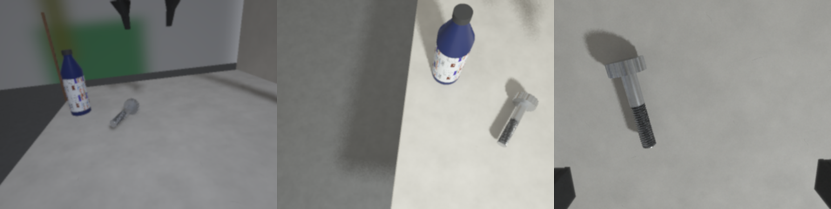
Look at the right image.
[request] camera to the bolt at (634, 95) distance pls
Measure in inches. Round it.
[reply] 12 inches.
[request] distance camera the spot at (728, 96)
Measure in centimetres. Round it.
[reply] 34 centimetres.
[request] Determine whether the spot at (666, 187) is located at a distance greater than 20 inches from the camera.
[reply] No.
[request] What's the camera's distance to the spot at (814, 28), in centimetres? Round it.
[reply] 31 centimetres.
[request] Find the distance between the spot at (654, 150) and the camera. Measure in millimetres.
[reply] 361 millimetres.
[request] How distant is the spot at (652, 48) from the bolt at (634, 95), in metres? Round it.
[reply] 0.07 metres.
